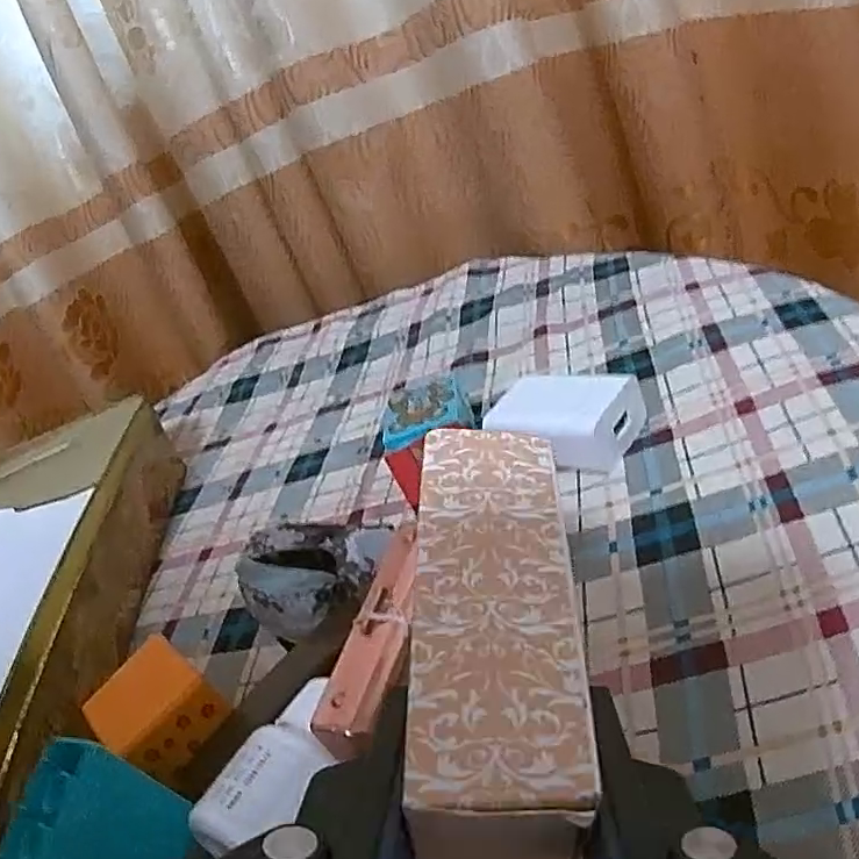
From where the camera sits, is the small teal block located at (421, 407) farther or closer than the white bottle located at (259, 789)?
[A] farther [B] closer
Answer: [A]
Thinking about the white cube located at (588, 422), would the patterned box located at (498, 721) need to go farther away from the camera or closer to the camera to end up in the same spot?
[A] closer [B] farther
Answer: [B]
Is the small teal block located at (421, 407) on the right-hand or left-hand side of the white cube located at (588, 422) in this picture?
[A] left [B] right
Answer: [A]
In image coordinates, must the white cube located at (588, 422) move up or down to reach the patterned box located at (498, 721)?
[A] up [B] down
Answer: [B]
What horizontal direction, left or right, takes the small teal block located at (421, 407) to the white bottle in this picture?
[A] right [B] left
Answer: [B]
